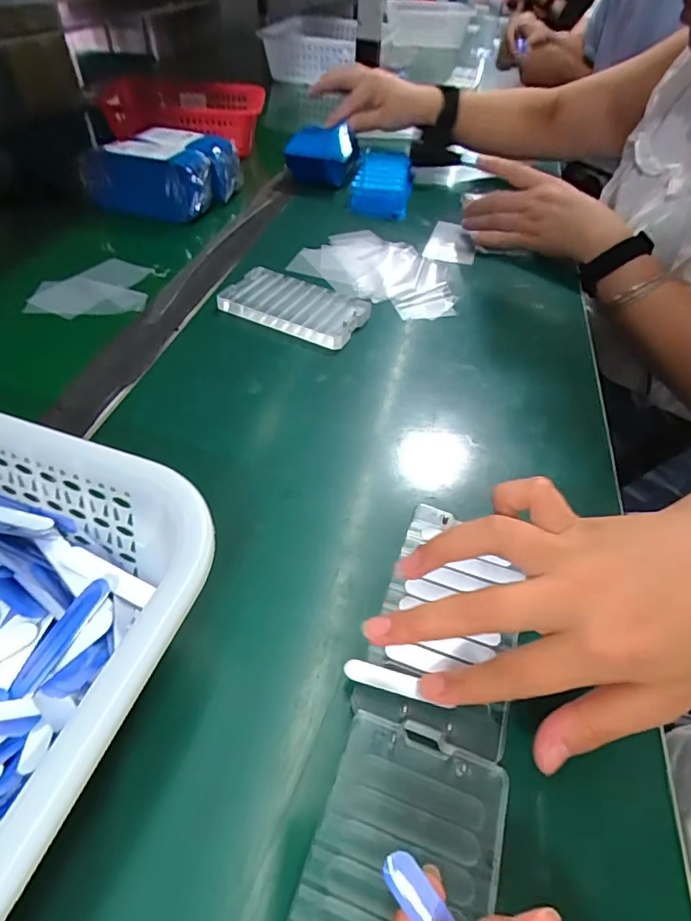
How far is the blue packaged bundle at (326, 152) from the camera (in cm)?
66.8
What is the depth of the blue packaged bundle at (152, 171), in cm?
60.1
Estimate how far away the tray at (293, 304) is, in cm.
46.0
